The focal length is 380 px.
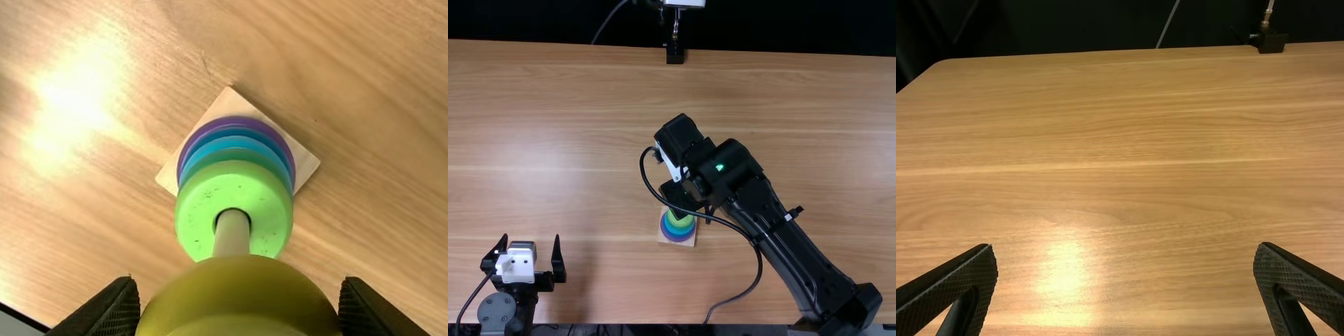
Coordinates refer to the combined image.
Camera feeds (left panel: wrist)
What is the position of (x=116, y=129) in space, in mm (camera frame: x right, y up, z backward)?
(-78, 28, -281)

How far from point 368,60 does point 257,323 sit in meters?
0.232

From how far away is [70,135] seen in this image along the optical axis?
28.4 centimetres

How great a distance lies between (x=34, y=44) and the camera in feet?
0.881

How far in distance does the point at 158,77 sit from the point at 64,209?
0.416ft

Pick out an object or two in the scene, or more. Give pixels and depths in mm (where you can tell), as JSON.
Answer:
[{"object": "purple ring", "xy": [290, 151]}, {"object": "peg", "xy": [231, 233], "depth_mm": 147}, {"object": "yellow ring", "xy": [237, 300]}, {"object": "light green ring", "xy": [193, 212]}]

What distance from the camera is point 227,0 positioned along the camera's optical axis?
25.4cm

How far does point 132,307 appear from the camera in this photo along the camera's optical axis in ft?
0.305

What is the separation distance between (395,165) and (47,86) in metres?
0.259

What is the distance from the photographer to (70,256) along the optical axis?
0.309 metres

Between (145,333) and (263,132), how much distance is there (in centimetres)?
16.2

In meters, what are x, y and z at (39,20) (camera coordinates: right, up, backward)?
(-0.128, 0.103, -0.264)

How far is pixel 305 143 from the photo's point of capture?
0.905ft

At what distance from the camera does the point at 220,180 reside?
0.162m

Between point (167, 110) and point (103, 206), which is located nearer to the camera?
point (167, 110)

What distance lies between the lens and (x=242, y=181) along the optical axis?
0.161m

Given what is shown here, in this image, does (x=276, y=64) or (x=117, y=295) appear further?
(x=276, y=64)

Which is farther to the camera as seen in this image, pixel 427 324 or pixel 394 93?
pixel 427 324
